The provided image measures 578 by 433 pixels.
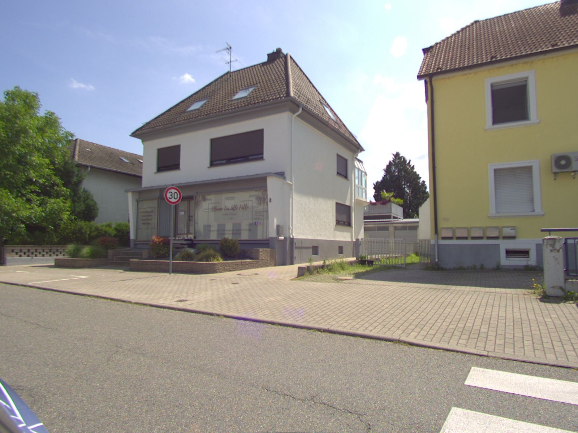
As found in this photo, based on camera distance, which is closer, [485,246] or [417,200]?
[485,246]

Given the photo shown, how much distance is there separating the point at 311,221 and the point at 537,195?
384 inches

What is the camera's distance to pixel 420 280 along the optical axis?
9.64 m

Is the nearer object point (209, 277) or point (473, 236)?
point (209, 277)

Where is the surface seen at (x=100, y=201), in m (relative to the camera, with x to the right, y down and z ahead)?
(-13.64, -1.08, 26.27)

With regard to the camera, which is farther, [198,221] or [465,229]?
[198,221]

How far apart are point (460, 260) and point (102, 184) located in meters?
24.3

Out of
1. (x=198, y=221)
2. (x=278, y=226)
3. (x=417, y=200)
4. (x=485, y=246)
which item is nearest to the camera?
(x=485, y=246)

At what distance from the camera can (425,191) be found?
78804mm

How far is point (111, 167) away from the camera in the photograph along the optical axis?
2690cm

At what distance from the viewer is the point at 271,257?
50.4 feet

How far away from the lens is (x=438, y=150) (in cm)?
1339

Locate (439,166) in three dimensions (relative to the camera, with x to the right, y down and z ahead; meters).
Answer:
(5.59, -1.81, 13.35)

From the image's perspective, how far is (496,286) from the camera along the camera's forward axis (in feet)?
27.5

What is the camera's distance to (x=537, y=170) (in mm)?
11916

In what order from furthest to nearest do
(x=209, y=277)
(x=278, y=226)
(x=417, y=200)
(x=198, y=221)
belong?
(x=417, y=200) > (x=198, y=221) > (x=278, y=226) > (x=209, y=277)

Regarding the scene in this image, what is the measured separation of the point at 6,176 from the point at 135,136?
7010 mm

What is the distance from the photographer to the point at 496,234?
12195 millimetres

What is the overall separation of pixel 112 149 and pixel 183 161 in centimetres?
1583

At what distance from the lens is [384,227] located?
122 ft

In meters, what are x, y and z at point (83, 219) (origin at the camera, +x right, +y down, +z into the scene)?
(-13.60, 0.20, 23.94)

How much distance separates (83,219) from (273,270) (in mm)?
16506

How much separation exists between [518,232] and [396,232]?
24.9m
